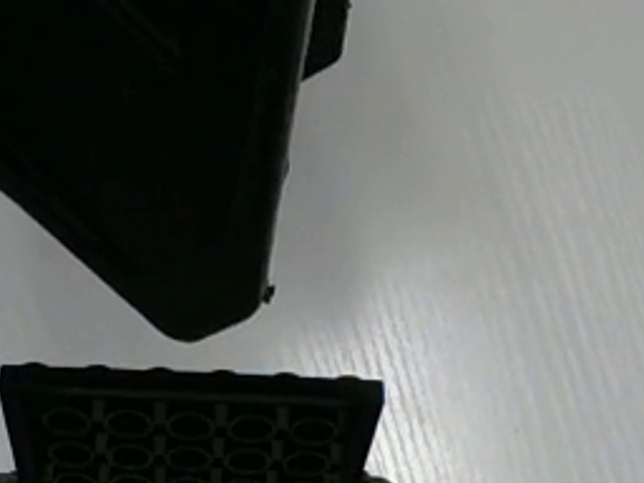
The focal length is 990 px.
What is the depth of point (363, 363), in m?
0.286
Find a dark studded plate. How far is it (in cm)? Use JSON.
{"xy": [147, 466], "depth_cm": 13.5}
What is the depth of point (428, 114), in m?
0.269
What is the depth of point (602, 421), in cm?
28.6
